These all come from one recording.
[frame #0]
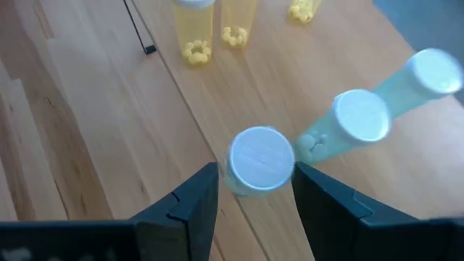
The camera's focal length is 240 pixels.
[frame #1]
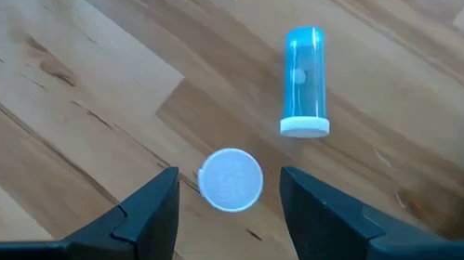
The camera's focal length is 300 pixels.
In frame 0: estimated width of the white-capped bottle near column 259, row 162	2.6 cm
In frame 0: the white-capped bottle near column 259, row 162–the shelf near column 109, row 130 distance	27.2 cm
